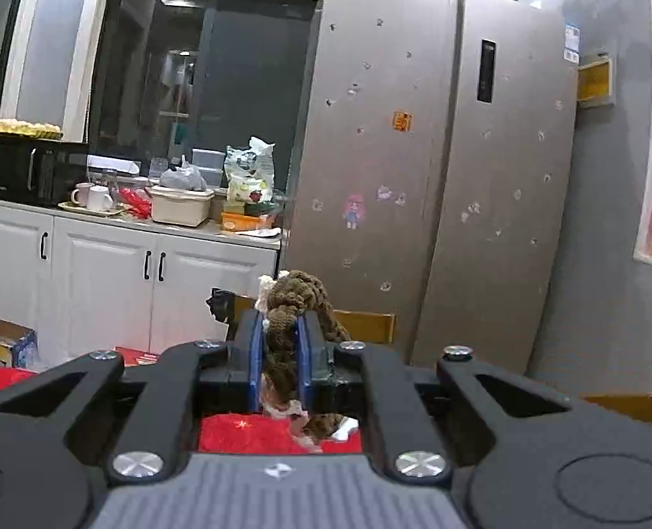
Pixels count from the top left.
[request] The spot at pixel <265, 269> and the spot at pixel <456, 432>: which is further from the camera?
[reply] The spot at pixel <265, 269>.
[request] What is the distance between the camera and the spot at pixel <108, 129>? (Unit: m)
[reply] 2.12 meters.
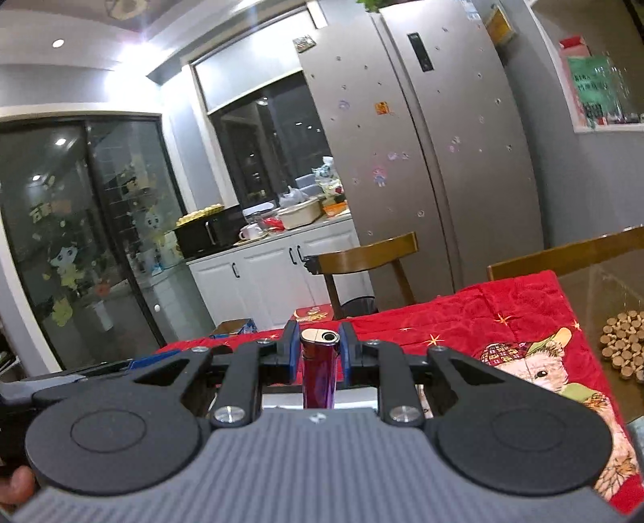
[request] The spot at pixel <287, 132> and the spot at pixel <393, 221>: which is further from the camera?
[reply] The spot at pixel <287, 132>.
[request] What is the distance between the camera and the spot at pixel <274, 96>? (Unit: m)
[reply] 2.10 meters.
